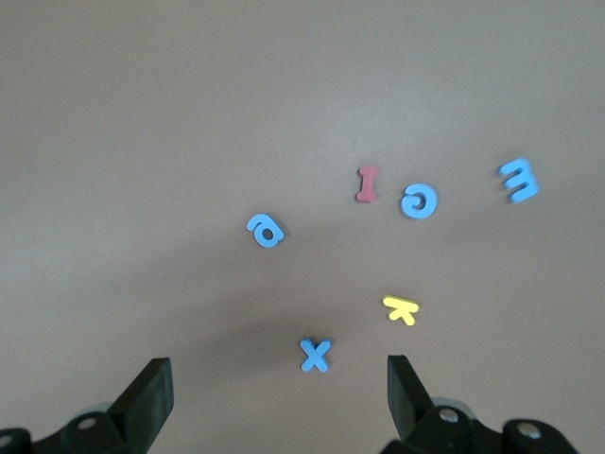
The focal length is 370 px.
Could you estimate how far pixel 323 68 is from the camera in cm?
33.3

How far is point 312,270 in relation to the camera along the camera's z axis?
353mm

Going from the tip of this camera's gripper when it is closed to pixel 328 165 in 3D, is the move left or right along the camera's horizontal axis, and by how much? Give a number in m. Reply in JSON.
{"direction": "right", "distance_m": 0.033}

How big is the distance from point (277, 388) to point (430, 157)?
271mm

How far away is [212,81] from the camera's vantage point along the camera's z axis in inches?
13.24

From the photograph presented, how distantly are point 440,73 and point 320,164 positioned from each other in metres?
0.136

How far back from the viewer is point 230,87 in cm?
33.7

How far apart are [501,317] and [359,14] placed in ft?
1.031

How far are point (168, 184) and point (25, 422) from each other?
293 mm

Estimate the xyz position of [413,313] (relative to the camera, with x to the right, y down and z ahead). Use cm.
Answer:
(10.6, 8.3, 35.5)

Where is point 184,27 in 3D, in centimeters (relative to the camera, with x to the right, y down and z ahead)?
(-10.9, -18.3, 33.1)

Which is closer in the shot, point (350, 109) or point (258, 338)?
point (350, 109)

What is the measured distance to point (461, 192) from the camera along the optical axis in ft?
1.122

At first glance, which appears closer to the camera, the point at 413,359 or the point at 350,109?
the point at 350,109

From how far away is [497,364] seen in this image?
1.179 ft

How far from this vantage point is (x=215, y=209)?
34.9 cm

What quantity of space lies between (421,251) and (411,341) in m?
0.091

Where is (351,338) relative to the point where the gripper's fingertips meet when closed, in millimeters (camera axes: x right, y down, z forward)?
(57, 48, 196)

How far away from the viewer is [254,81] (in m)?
0.335

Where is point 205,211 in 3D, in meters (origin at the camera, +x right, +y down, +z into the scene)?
(-0.094, -0.016, 0.350)

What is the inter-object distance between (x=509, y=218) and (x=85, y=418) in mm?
357

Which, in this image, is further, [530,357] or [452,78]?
[530,357]

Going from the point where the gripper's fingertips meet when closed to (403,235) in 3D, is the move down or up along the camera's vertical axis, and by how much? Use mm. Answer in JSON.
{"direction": "up", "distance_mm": 53}

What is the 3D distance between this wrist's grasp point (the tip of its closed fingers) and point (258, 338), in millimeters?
207

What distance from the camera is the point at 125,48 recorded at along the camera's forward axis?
1.098 feet
